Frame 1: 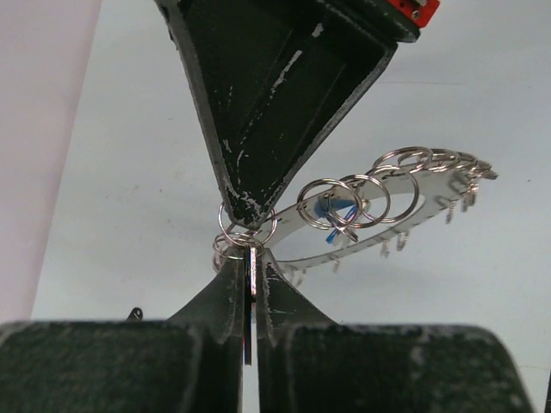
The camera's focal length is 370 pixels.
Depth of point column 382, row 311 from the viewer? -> 36.2 centimeters
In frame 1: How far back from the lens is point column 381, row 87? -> 39.2 centimeters
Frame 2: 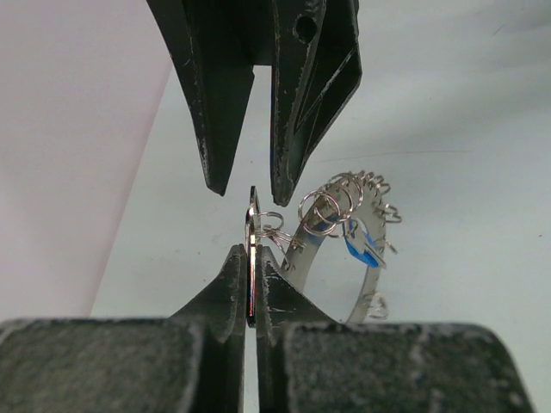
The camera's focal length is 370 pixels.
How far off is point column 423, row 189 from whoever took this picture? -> 40.8 centimeters
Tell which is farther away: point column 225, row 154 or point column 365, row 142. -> point column 365, row 142
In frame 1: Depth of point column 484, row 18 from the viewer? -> 35.7 centimeters
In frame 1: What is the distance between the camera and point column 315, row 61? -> 11.5 centimeters
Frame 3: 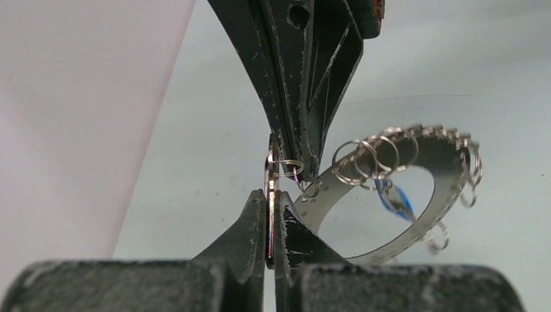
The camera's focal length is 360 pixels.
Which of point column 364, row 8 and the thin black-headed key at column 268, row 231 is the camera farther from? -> point column 364, row 8
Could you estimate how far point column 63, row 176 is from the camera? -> 62.9 centimeters
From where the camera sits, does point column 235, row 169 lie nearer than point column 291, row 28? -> no
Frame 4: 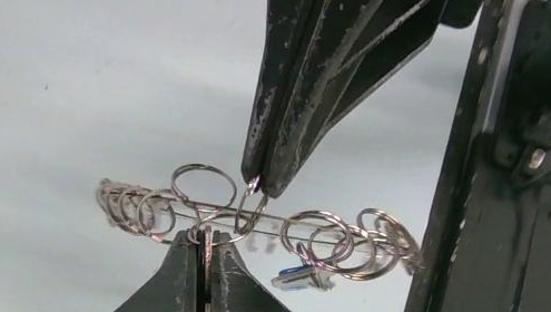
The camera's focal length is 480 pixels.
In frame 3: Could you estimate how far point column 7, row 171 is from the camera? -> 56.5 centimeters
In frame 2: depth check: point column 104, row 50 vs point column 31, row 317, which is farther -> point column 104, row 50
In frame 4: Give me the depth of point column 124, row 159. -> 44.9 centimeters
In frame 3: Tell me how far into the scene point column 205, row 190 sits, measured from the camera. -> 59.5 centimeters
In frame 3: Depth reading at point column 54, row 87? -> 61.3 centimeters
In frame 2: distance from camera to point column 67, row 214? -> 64.9 centimeters
